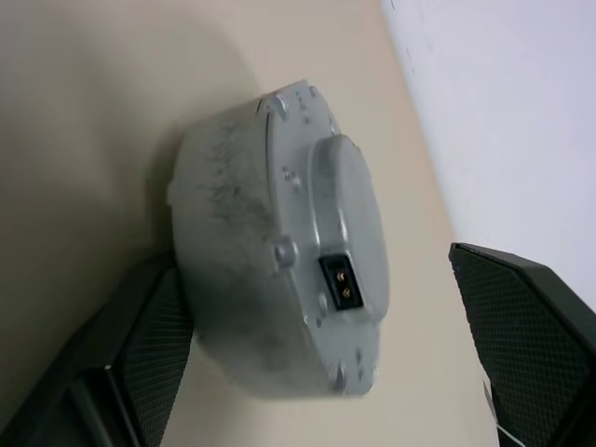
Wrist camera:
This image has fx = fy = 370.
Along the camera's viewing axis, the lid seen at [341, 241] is 8.0 centimetres out.
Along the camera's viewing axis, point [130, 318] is 6.4 centimetres out.
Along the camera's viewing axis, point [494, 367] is 8.1 centimetres out.
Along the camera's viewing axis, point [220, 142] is 8.3 centimetres out.
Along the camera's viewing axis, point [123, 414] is 6.1 centimetres out.
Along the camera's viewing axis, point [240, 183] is 8.0 centimetres out.
